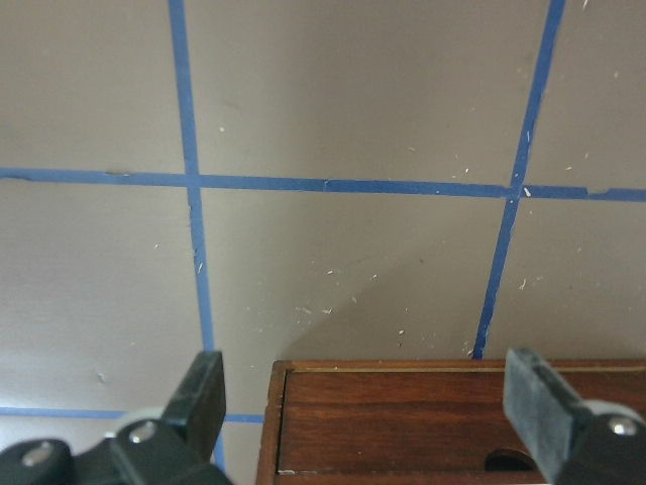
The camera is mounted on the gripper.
Q1. Can you confirm the dark wooden drawer case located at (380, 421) lies to the right of the end effector? Answer yes or no.
A1. Yes

Q2. Point the gripper at the dark wooden drawer case: going by the camera picture, up or down? Use a full sentence.
A2. The gripper, to aim squarely at the dark wooden drawer case, must move in the image down.

Q3. How far ahead of the fingertips, along the approach axis, is the dark wooden drawer case? Use a full sentence.
A3. For the fingertips to be even with the dark wooden drawer case, the arm must advance 16.3 centimeters.

